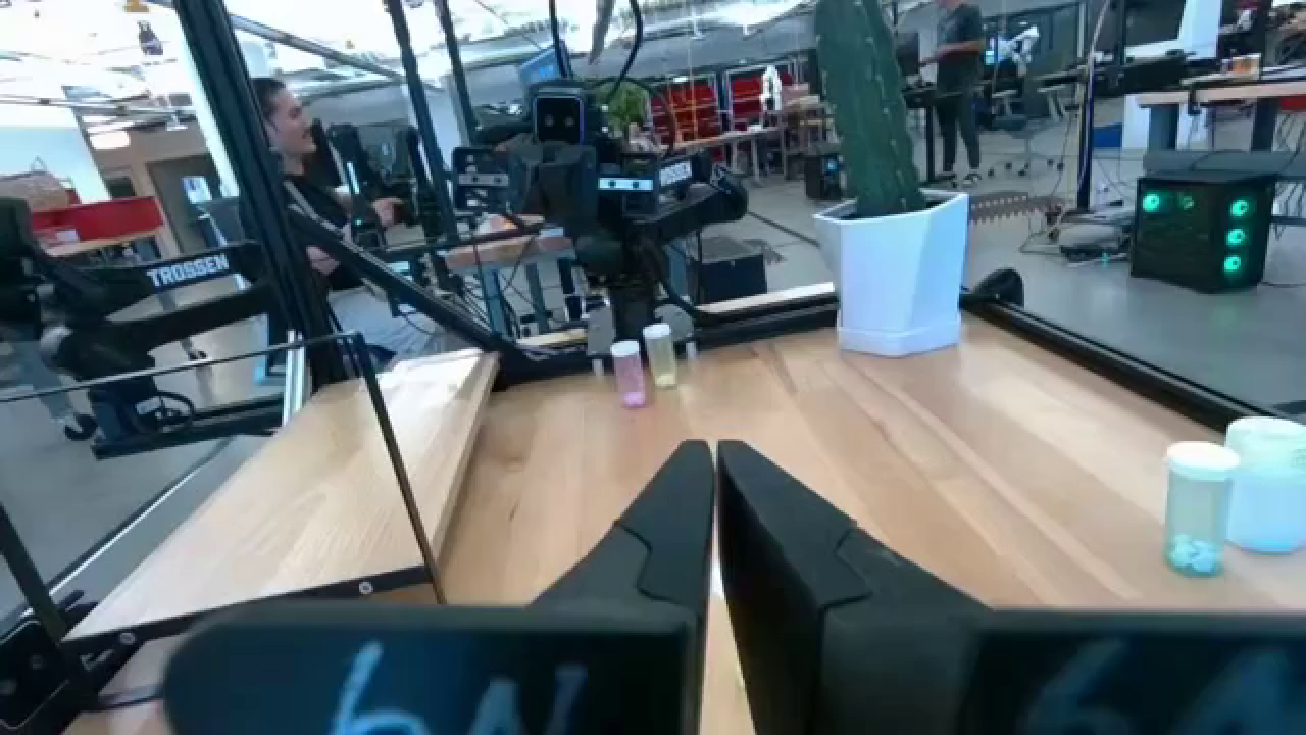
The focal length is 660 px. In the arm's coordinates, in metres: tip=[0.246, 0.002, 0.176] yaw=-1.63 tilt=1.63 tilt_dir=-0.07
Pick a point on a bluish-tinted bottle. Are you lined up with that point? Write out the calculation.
Bluish-tinted bottle: pixel (1198, 507)
Where the gripper would land if lowered straight down: below the picture
Gap right in the picture ≈ 0.228 m
Gap up in the picture ≈ 0.181 m
Picture right, in the arm's axes = (cos(yaw), sin(yaw)) = (cos(-1.63), sin(-1.63)) = (-0.059, -0.998)
Picture up, in the arm's axes = (-sin(yaw), cos(yaw)) = (0.998, -0.059)
Move = gap right × picture right + gap up × picture up = 0.228 × (-0.059, -0.998) + 0.181 × (0.998, -0.059) = (0.167, -0.238) m
New position = tip + move = (0.246, 0.002) + (0.167, -0.238) = (0.413, -0.236) m
Distance to move = √(0.167² + (-0.238)²) = 0.291 m
Lined up (within 0.02 m)? 0.291 ≥ 0.02, so no
